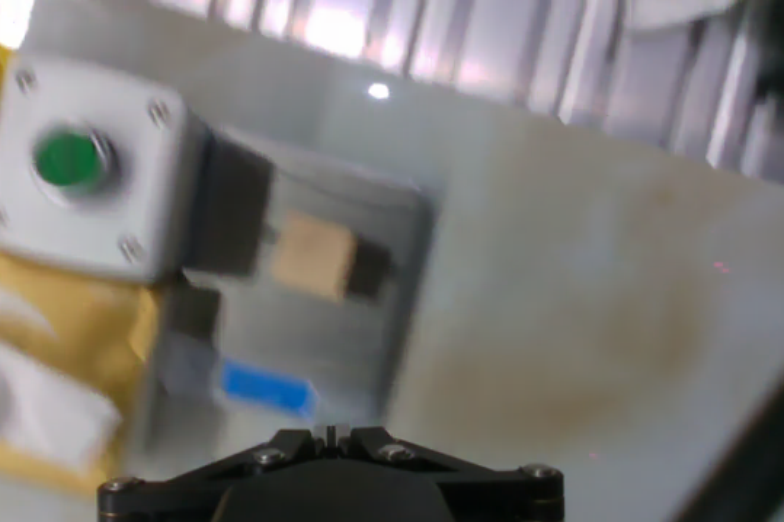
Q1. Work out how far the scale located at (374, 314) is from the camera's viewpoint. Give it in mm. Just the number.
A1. 319

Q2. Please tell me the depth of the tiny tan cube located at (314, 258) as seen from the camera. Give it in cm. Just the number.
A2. 28.2

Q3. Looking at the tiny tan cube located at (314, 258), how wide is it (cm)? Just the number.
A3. 3.5

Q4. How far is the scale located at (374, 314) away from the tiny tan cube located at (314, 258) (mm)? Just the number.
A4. 54

